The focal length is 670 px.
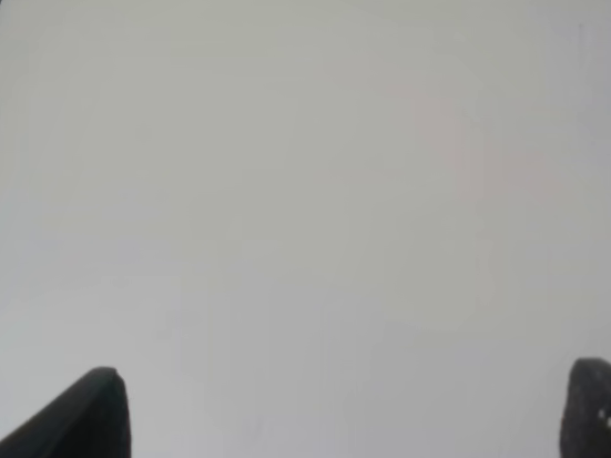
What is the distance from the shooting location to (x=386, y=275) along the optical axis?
1.369ft

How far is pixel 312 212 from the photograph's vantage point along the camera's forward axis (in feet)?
1.479

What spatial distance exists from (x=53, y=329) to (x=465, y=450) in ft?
0.826

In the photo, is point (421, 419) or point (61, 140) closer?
point (421, 419)

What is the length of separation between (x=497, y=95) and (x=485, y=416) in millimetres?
242

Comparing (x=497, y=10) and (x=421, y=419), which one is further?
(x=497, y=10)

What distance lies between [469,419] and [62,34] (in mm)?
459

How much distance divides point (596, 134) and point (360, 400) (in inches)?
9.83

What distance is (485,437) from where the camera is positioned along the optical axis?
35.6 centimetres

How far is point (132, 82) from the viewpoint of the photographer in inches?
21.39

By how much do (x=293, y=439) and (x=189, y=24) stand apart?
370mm

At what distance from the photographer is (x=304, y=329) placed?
402mm

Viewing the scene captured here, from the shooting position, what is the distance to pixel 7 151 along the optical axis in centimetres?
51.3

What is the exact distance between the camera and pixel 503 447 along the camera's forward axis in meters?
0.352

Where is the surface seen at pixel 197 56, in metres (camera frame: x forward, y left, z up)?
(0.554, 0.088, 0.142)

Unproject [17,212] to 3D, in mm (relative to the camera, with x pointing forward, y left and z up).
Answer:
(478, 202, 12)

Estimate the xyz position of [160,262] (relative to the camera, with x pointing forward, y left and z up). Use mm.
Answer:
(441, 94, -22)

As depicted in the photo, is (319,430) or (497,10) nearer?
(319,430)

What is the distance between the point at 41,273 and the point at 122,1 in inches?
11.13

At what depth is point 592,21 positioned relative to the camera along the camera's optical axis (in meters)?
0.529

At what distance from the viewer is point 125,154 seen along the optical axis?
0.499 m
